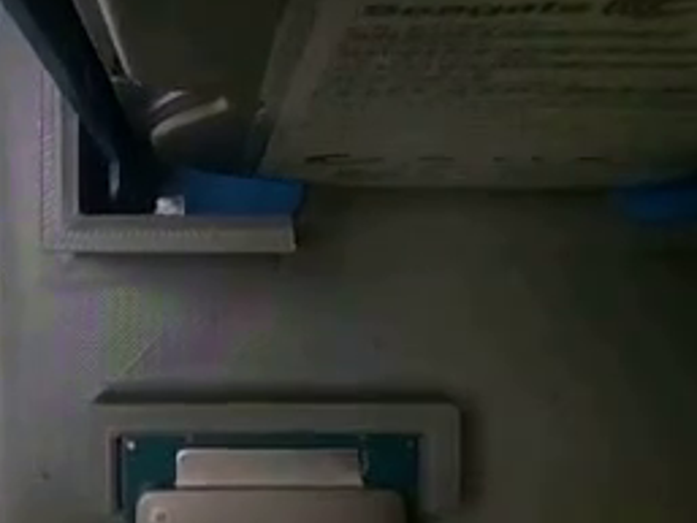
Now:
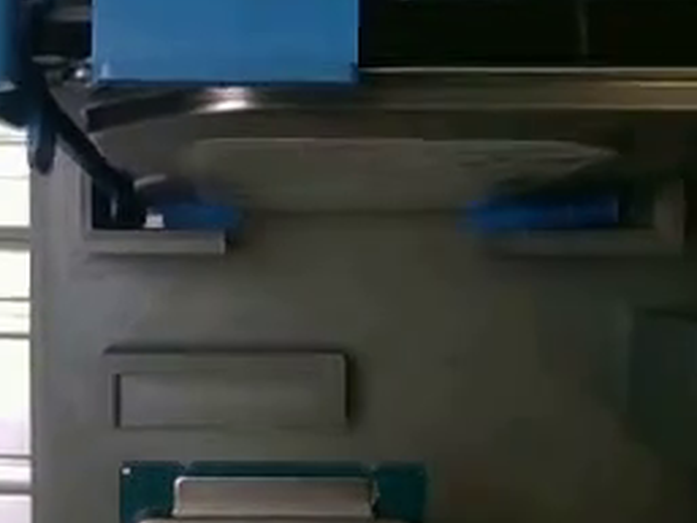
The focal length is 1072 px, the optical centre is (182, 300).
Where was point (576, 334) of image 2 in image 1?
out of view
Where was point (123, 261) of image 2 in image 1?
[123, 264]
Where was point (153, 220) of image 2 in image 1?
[168, 204]
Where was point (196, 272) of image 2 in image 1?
[232, 282]
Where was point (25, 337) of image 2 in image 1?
out of view
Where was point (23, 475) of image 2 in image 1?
out of view
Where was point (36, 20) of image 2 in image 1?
on the gripper
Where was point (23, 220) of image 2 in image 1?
out of view
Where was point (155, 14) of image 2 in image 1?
out of view
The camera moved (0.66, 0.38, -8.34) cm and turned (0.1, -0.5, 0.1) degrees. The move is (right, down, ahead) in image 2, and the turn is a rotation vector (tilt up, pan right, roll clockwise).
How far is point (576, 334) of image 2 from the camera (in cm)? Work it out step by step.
Same point in image 1: out of view, so can't triangulate
Depth ~ 25.3 cm
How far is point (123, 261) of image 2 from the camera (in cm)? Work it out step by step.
Same point in image 1: (123, 264)
Lens distortion: small
Without the rotation = (123, 264) rotated by (-0.1, 0.5, -0.1) degrees = (132, 266)
Shift in x = 132 - 123 = 9 px, too small to triangulate
Depth ~ 25.7 cm
